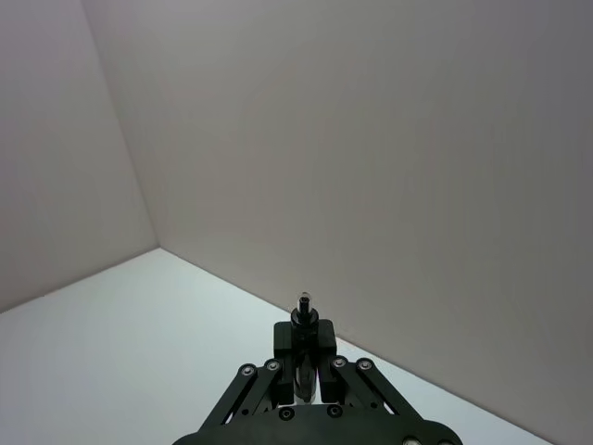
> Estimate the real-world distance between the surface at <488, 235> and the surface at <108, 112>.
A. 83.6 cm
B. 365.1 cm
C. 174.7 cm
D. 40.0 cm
A
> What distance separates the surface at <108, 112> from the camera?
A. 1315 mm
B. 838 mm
B
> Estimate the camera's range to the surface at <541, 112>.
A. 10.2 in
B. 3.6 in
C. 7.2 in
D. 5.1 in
A
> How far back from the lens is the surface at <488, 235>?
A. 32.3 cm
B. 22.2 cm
A
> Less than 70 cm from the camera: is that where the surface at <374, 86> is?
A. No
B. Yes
B
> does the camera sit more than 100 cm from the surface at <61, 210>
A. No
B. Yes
A
